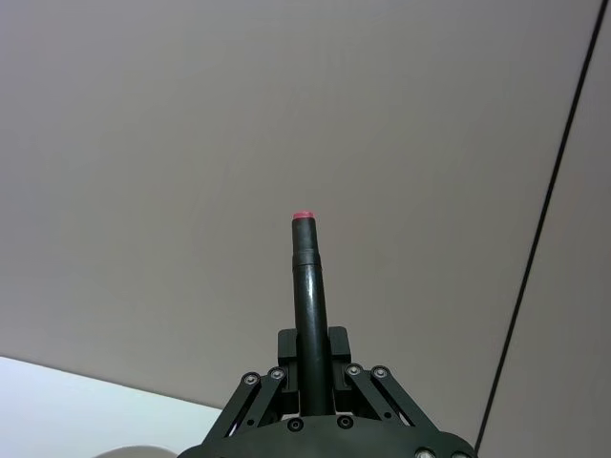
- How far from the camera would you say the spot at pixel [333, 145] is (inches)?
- Roughly 12.2 inches.
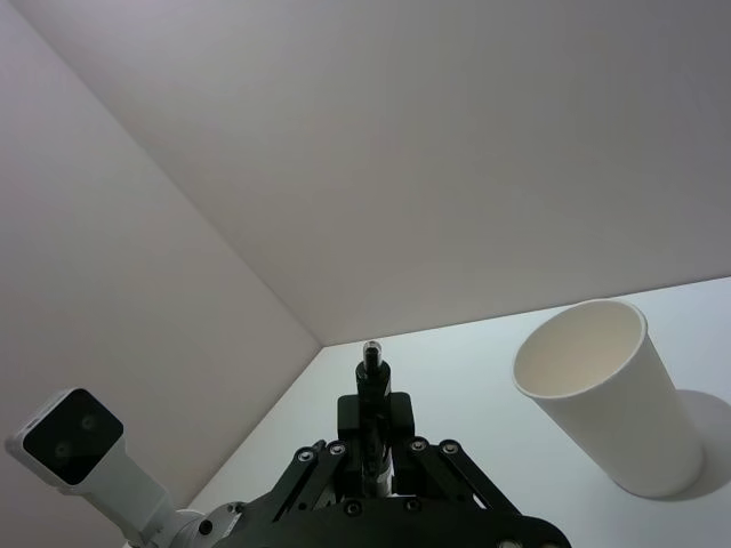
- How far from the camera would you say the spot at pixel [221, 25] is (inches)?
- Roughly 20.7 inches.
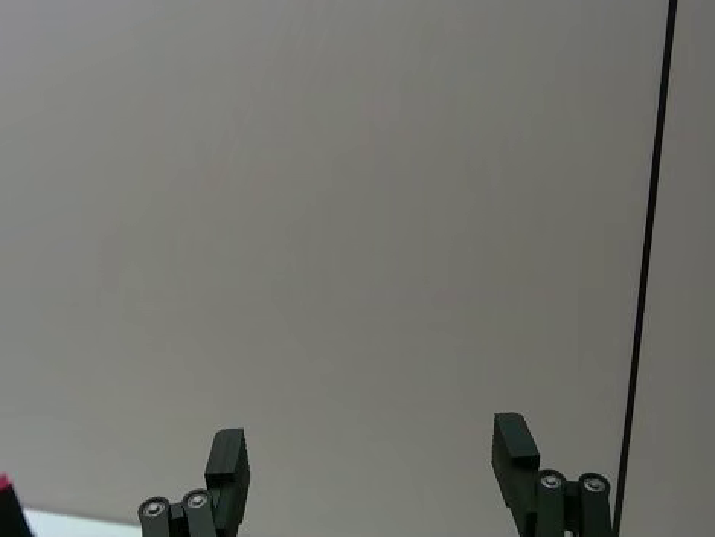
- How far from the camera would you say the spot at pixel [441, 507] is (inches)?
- Roughly 15.6 inches.
